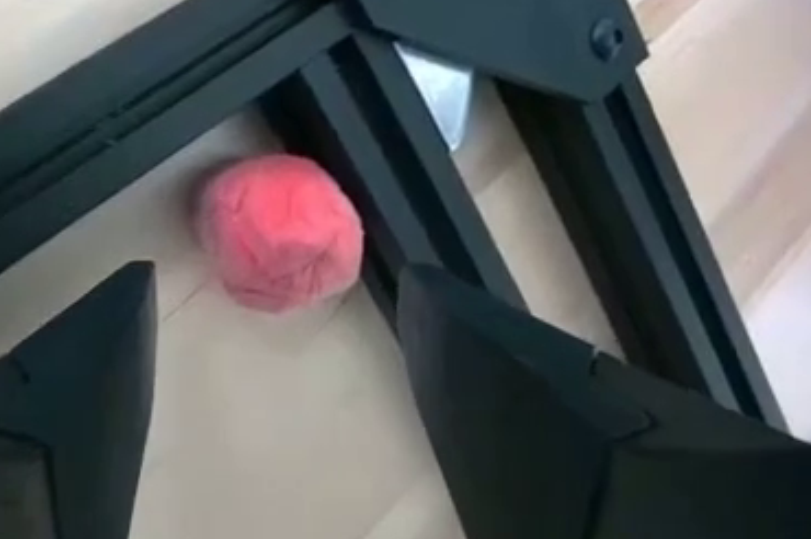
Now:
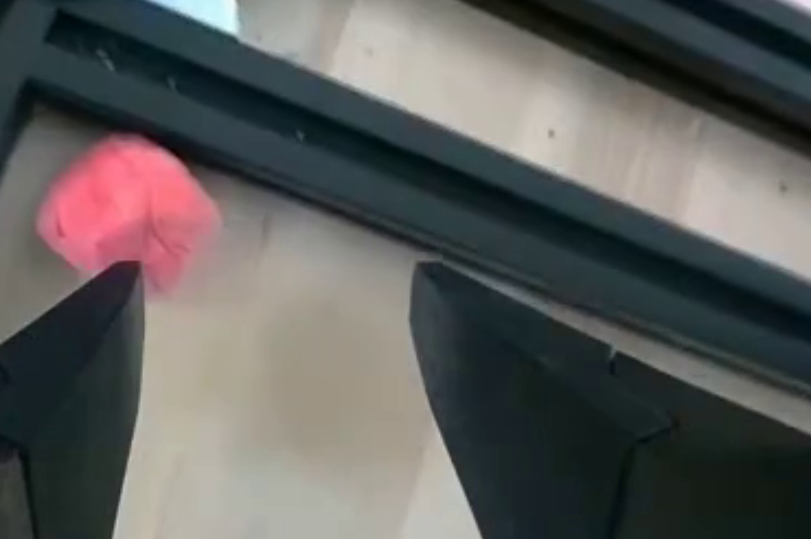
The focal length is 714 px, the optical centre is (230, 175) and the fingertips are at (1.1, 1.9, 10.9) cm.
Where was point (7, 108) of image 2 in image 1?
[265, 87]
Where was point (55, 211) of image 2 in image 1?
[238, 191]
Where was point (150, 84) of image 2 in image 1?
[372, 139]
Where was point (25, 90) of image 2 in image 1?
[285, 80]
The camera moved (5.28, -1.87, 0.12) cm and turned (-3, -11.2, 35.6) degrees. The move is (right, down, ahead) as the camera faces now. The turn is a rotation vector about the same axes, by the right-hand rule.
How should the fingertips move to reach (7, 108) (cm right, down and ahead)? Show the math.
Match in image 1: (265, 87)
Lens distortion: small
With the camera's turn undone = (265, 87) rotated by (3, 11.2, -35.6) degrees = (328, 2)
Disparity in x = 328 - 7 = 321 px
Pixels from centre = 328 - 230 = 98 px
Depth = (focal length × move right - pixels from centre × move ahead) / disparity = (714 × 5.28 - 98 × 0.12) / 321 = (3769.92 - 11.76) / 321 = 3758.16 / 321 = 11.7 cm
Right of the camera = (x - centre x) × depth / focal length = (7 - 230) × 11.7 / 714 = -3.7 cm
Down from the camera = (y - centre y) × depth / focal length = (108 - 175) × 11.7 / 714 = -1.1 cm
From the fingertips = (right, down, depth) - fingertips = (-3.7, -1.1, 11.7) - (1.1, 1.9, 10.9) = (-4.8, -3.0, 0.8) cm
Would the fingertips close on that exact spot? no
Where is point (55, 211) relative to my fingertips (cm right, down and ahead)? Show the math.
Match in image 1: (238, 191)
Lens distortion: small
With the camera's turn undone = (238, 191) rotated by (3, 11.2, -35.6) degrees = (367, 105)
Disparity in x = 367 - 55 = 312 px
Pixels from centre = 367 - 230 = 137 px
Depth = (focal length × move right - pixels from centre × move ahead) / disparity = (714 × 5.28 - 137 × 0.12) / 312 = (3769.92 - 16.44) / 312 = 3753.48 / 312 = 12.0 cm
Right of the camera = (x - centre x) × depth / focal length = (55 - 230) × 12.0 / 714 = -2.9 cm
Down from the camera = (y - centre y) × depth / focal length = (211 - 175) × 12.0 / 714 = 0.6 cm
From the fingertips = (right, down, depth) - fingertips = (-2.9, 0.6, 12.0) - (1.1, 1.9, 10.9) = (-4.0, -1.3, 1.1) cm
Would the fingertips close on that exact spot? maybe
